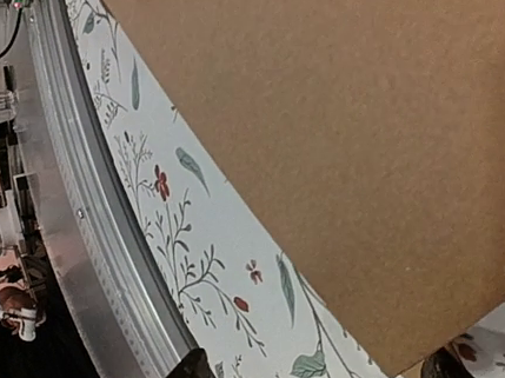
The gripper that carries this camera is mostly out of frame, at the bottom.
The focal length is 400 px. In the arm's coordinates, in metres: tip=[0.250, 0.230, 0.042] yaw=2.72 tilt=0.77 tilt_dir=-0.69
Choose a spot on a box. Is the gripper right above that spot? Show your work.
Box: pixel (429, 74)
Where the gripper would land: (324, 361)
Error right in the picture ≈ 0.025 m
Error up in the picture ≈ 0.071 m
Picture right, in the arm's axes = (cos(yaw), sin(yaw)) = (cos(2.72), sin(2.72)) = (-0.912, 0.409)
Picture up, in the arm's axes = (-sin(yaw), cos(yaw)) = (-0.409, -0.912)
Move = error right × picture right + error up × picture up = 0.025 × (-0.912, 0.409) + 0.071 × (-0.409, -0.912) = (-0.052, -0.055) m
Goal = tip + move = (0.250, 0.230) + (-0.052, -0.055) = (0.198, 0.175) m
Length of the move = √((-0.052)² + (-0.055)²) = 0.076 m
Lined up (within 0.02 m)? 0.076 ≥ 0.02, so no
